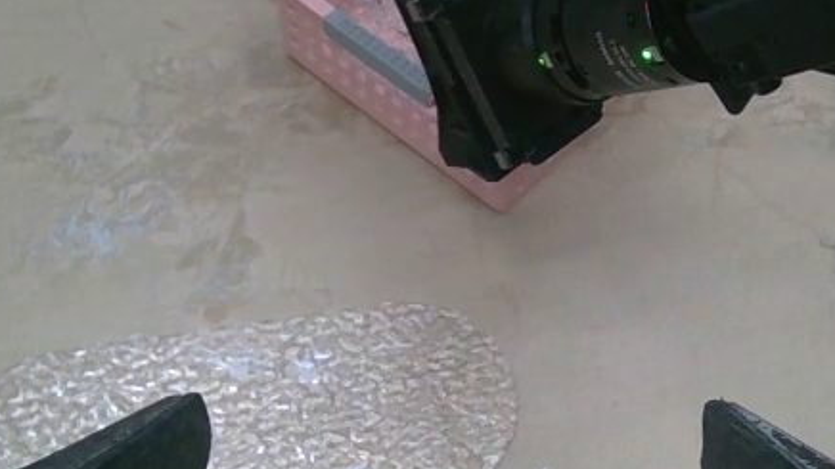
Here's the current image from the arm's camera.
Q: The grey grip strip is on the left or the right of the end effector?
A: left
Q: The grey grip strip: how far in front of the fingers, along the direction the hand points?
A: 12.4 inches
